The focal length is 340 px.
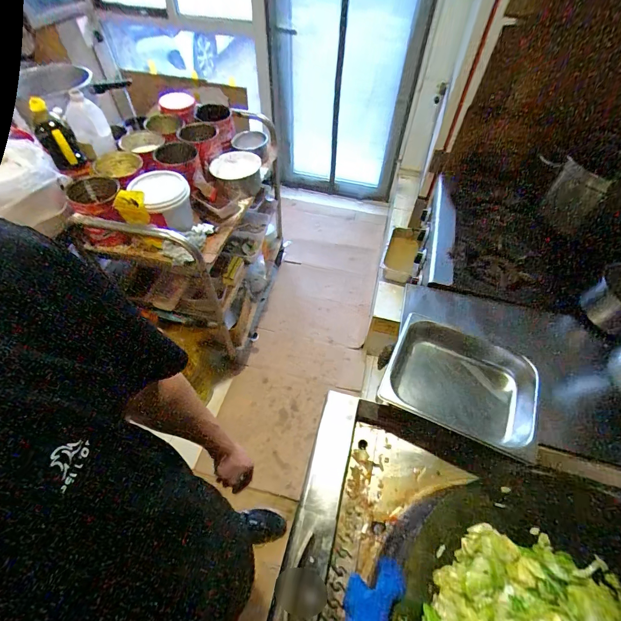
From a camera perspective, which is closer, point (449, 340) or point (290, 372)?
point (449, 340)

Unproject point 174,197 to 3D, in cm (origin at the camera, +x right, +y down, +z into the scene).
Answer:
(-41.9, -34.9, 104.1)

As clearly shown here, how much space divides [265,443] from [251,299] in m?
0.648

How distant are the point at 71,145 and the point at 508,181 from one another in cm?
128.5

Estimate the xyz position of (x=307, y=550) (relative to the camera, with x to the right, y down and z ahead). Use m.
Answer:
(-0.005, 0.442, 0.621)

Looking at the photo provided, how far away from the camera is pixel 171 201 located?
1044mm

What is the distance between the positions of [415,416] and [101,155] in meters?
1.160

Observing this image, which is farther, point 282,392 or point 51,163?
point 282,392

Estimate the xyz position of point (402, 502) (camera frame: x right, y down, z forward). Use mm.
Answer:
(195, 408, 716)

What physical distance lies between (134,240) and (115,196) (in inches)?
5.95

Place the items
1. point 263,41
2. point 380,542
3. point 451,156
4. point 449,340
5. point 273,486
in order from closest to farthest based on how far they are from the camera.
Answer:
point 380,542, point 449,340, point 451,156, point 273,486, point 263,41

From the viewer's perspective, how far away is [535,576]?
52.8cm

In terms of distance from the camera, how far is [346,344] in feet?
5.750

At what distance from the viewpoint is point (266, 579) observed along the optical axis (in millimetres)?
1139

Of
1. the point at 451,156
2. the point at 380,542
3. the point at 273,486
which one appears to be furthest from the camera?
the point at 273,486

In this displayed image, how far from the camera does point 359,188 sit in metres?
1.808

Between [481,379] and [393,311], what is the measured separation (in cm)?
80.7

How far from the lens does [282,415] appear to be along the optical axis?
58.73 inches

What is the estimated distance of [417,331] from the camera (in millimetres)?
889

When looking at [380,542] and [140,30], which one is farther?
[140,30]

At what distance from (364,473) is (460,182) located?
0.990m

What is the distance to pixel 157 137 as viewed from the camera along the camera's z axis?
108.5 centimetres

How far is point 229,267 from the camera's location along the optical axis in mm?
1393
